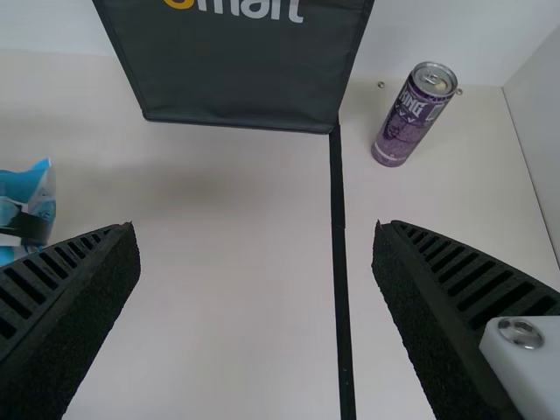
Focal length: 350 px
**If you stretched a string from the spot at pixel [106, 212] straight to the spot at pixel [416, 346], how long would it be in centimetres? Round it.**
46 centimeters

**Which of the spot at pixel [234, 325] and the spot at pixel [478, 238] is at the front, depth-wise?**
The spot at pixel [234, 325]

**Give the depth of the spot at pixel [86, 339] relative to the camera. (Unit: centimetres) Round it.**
8 centimeters

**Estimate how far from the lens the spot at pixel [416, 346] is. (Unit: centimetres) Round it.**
8 centimeters

